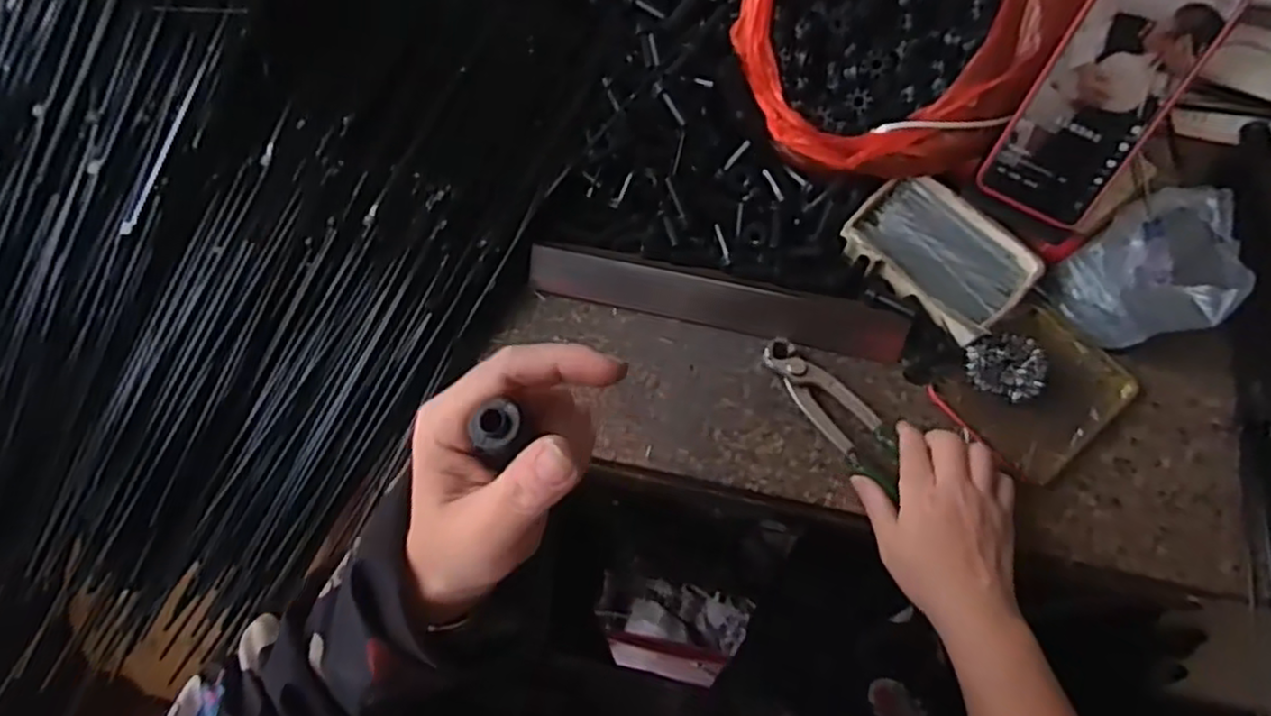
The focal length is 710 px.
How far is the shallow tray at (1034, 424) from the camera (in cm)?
51.6
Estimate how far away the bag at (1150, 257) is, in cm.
51.3
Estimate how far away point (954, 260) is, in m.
0.52
